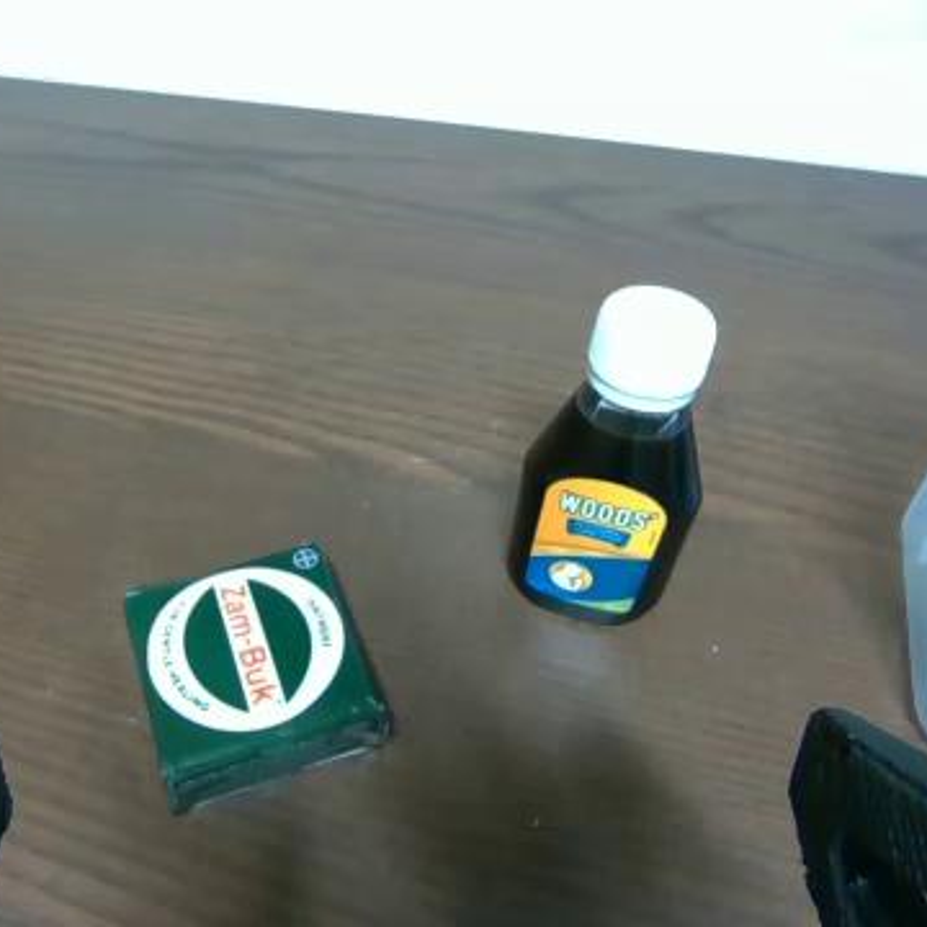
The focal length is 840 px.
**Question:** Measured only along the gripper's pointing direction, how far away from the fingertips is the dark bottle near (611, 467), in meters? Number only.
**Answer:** 0.141

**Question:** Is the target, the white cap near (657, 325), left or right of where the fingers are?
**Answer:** right

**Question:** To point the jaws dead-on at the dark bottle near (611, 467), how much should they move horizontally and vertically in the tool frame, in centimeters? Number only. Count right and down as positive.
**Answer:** [+6.6, +3.2]

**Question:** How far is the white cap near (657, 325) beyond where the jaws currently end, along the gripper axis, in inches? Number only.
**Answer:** 5.4

